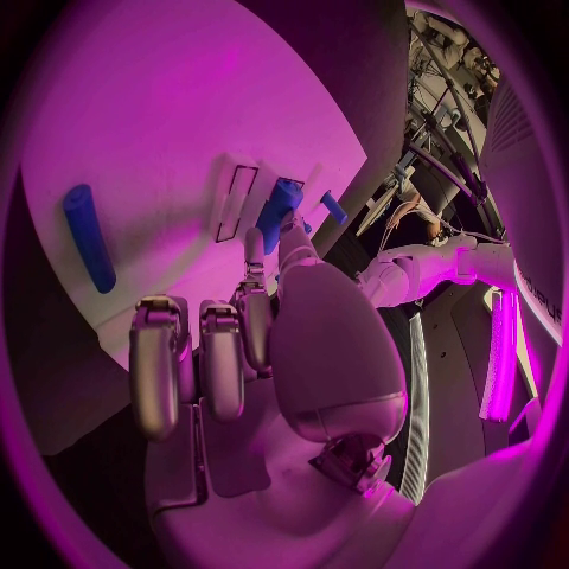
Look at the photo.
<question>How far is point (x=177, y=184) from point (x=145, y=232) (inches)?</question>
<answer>I'd say 1.3 inches.</answer>
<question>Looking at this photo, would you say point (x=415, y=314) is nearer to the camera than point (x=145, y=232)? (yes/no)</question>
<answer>no</answer>
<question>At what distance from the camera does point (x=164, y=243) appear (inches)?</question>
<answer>I'd estimate 3.7 inches.</answer>
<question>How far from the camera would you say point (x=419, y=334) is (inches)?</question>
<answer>That's 79.7 inches.</answer>
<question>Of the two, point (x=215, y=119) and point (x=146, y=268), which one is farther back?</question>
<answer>Point (x=146, y=268) sits farther back.</answer>
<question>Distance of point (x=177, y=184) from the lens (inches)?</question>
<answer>Maybe 2.9 inches.</answer>
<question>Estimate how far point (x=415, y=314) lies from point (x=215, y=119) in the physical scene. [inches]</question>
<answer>approx 134.3 inches</answer>
